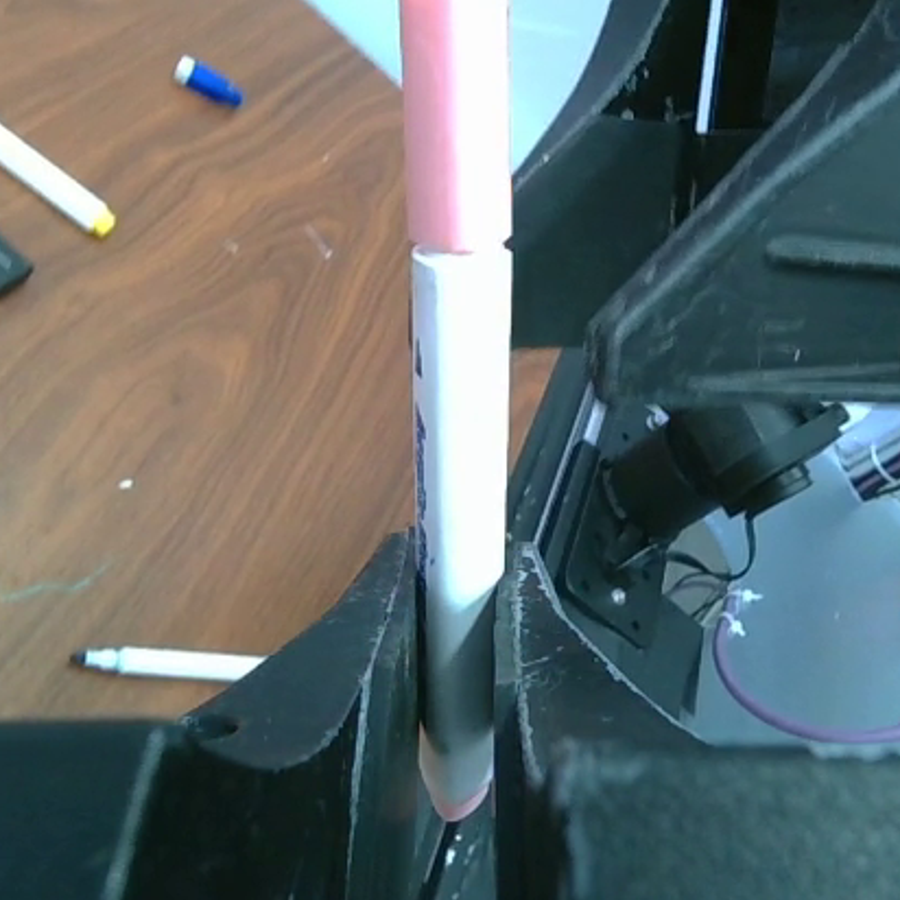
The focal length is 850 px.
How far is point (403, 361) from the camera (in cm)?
50.6
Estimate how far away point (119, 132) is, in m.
0.46
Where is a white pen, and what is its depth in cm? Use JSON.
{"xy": [169, 662], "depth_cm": 32.1}
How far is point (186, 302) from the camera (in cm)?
42.5
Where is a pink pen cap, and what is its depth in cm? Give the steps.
Location: (455, 5)
Endpoints: (405, 109), (510, 106)
Size in pixels = √((510 − 405)² + (109 − 106)²) = 105 px
Real size ≈ 1.1 cm
Depth = focal length × real size ÷ size in pixels = 850 × 1.1 ÷ 105 = 8.9 cm
